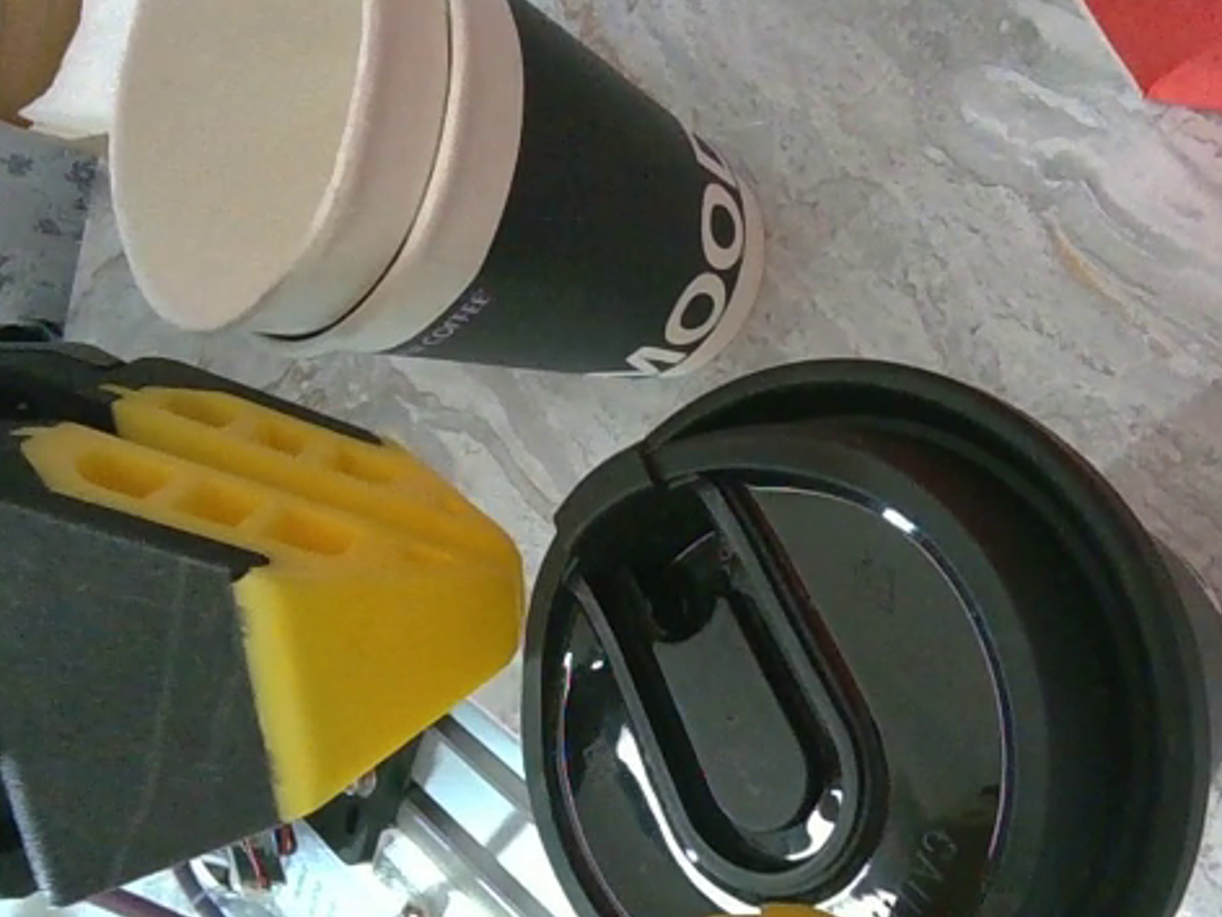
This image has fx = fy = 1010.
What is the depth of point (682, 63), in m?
0.281
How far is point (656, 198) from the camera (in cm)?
21.9
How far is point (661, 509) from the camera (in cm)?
11.9
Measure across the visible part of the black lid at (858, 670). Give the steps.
True span ≈ 8.3 cm
Opposite edges: (528, 629), (1206, 714)
Apparent span = sqrt((1206 - 528)^2 + (714 - 629)^2) = 683 px
